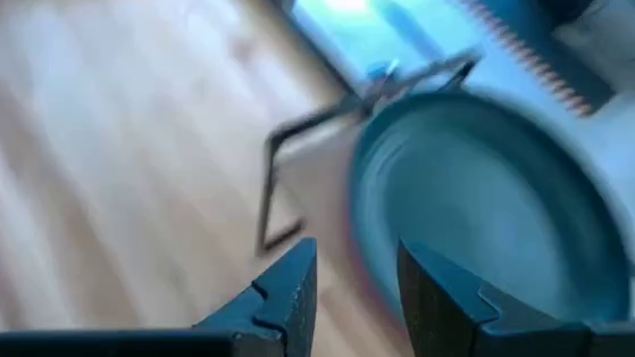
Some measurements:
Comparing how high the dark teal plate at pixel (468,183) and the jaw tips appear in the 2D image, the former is higher.
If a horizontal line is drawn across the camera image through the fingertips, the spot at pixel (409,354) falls below it.
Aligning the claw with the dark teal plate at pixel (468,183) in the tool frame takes 102 mm right and 42 mm down.
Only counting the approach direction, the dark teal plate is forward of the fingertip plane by 178 mm.
